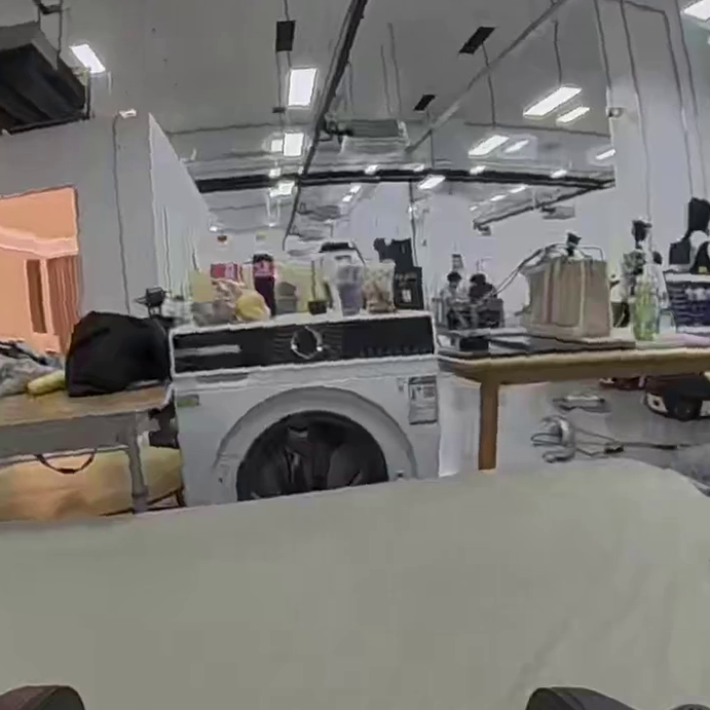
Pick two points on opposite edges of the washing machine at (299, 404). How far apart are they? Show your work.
True size ≈ 58.0 cm
Opposite edges: (177, 417), (437, 390)
Size in the image = sqrt((437 - 177)^2 + (417 - 390)^2) = 261 px
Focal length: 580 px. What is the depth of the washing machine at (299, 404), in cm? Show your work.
Distance = focal length * true size / size in the image = 580 * 58.0 / 261 = 128.9 cm
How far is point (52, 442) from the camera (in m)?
1.08
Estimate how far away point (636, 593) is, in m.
0.53
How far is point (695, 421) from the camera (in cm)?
345.4
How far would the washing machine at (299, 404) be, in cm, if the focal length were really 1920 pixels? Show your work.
Distance = focal length * true size / size in the image = 1920 * 58.0 / 261 = 426.7 cm
